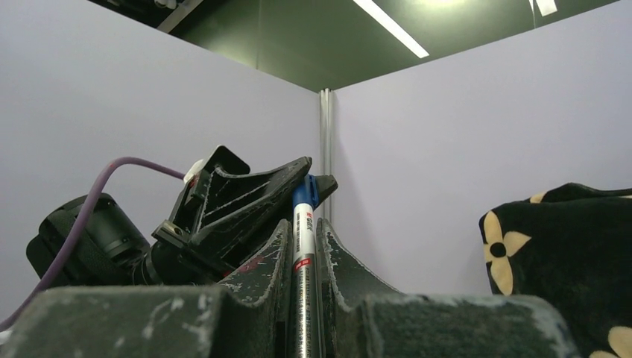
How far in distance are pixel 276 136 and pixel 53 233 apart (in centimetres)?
70.3

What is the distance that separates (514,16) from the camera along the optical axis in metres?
2.503

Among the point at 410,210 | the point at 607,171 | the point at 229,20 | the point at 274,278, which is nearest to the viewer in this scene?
the point at 274,278

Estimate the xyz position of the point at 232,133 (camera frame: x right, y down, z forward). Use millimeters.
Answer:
(-213, -120, 818)

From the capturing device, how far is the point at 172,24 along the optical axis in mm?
2428

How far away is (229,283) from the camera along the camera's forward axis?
0.073 m

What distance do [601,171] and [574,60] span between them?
0.230 m

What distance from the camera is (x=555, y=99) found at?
25.97 inches

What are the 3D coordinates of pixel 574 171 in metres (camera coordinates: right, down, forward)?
(0.510, -0.020, 0.628)

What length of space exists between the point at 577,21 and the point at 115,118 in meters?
0.948

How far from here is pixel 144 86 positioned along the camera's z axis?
67.5cm

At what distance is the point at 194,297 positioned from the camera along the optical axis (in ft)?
0.109

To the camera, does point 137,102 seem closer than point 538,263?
No

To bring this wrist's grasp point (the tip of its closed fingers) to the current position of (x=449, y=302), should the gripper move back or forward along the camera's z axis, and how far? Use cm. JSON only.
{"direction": "back", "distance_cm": 11.6}

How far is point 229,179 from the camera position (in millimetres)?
239

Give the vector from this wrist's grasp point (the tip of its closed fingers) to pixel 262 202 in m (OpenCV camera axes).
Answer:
(-0.027, -0.008, 0.039)

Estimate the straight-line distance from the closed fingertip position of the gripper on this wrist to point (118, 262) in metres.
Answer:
0.187

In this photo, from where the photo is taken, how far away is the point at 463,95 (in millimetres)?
787

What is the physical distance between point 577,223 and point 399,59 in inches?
105.86

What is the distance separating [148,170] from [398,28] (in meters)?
2.657

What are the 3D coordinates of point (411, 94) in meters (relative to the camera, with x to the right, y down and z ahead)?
(0.260, -0.237, 0.881)

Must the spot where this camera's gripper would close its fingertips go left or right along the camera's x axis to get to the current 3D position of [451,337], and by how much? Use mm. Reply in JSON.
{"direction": "right", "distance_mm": 17}

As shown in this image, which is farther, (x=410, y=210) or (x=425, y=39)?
(x=425, y=39)

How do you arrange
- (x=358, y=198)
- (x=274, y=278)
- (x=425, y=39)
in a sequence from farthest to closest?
(x=425, y=39) → (x=358, y=198) → (x=274, y=278)

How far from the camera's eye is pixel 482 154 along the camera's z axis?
746 millimetres

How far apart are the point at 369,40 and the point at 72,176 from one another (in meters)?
2.669

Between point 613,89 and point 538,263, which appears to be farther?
point 613,89
